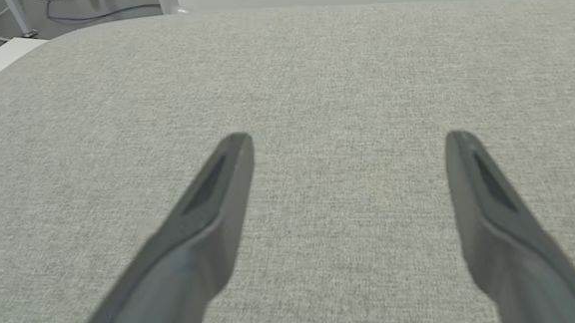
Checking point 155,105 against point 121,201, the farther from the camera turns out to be point 155,105.
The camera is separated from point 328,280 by twenty centimetres.
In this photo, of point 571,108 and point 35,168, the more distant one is point 35,168.
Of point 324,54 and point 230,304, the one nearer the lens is point 230,304.
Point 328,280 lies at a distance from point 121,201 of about twelve centimetres.
